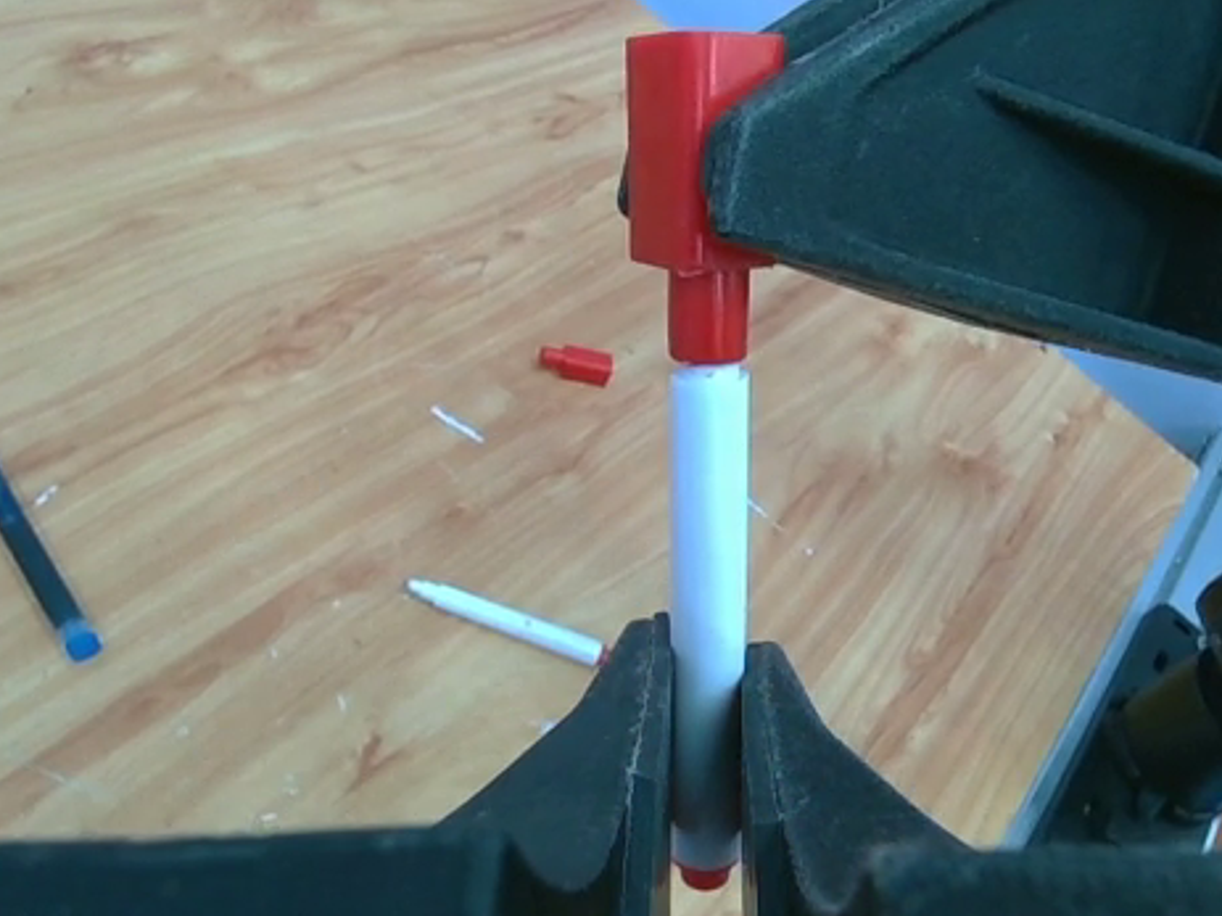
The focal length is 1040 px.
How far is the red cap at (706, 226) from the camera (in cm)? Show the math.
Physical size ≈ 3.3 cm
Opposite edges: (706, 32), (706, 362)
Size in pixels = 362 − 32 = 330 px
Depth = focal length × physical size ÷ size in pixels = 1040 × 3.3 ÷ 330 = 10.4 cm
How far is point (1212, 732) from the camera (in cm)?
43.5
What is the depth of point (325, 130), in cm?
52.3
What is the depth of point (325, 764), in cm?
34.7
